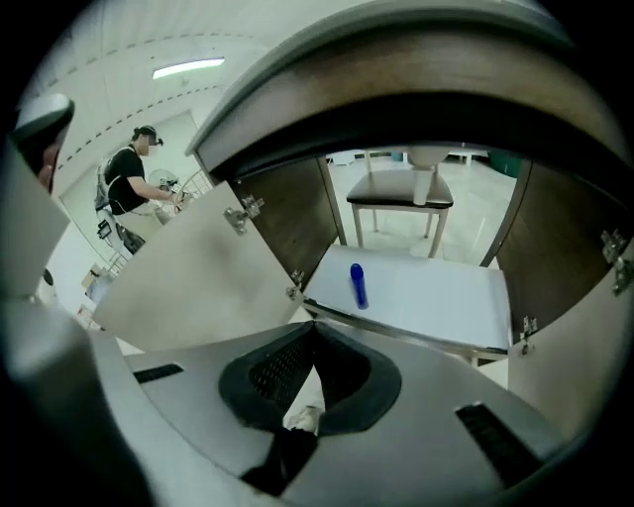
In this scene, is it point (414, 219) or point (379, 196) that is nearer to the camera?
point (379, 196)

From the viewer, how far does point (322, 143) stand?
133mm

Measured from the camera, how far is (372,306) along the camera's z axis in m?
0.442

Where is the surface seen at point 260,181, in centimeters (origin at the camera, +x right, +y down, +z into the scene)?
(-14.2, -17.1, 33.5)

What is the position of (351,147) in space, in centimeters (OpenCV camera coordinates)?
(3.3, -10.3, 12.9)

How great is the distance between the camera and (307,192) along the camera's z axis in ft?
1.667

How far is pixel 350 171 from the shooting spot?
2070 millimetres

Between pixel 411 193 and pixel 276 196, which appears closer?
pixel 276 196

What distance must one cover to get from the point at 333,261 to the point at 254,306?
35.6cm

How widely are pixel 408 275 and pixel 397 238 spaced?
50.1 cm

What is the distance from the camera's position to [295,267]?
0.503m

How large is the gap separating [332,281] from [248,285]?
31.1cm

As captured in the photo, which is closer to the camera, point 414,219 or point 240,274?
point 240,274

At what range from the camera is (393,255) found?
531mm

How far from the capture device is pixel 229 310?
29.3cm

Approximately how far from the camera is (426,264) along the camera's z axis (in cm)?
46.3

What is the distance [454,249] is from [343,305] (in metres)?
0.778
